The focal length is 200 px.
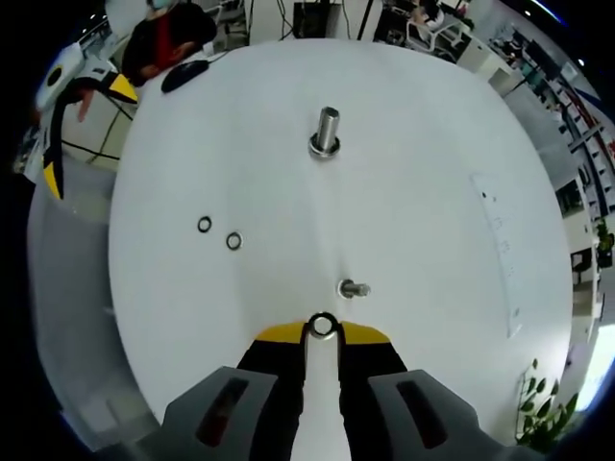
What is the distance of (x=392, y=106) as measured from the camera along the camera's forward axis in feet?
0.885

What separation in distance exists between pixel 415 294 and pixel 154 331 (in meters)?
0.306

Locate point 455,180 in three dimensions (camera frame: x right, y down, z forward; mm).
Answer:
(210, -82, 244)

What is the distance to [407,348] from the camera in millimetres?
185

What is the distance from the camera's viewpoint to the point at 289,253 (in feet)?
0.660

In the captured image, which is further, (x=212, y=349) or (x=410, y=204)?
(x=410, y=204)

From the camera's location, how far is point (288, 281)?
0.194 meters

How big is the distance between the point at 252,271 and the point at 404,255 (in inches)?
6.37

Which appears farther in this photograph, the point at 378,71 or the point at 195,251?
the point at 378,71

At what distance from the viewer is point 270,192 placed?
0.705 ft

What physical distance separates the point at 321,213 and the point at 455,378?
289 mm

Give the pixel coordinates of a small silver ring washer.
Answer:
(312, 326)

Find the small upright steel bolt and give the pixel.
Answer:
(353, 286)

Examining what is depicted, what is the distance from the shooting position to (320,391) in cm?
16.8

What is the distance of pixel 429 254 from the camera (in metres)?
0.213

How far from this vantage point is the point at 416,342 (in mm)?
187

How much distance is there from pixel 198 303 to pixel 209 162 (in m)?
0.165

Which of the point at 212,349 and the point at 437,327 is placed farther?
the point at 437,327

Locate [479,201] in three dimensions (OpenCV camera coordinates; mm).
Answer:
(260, -53, 241)
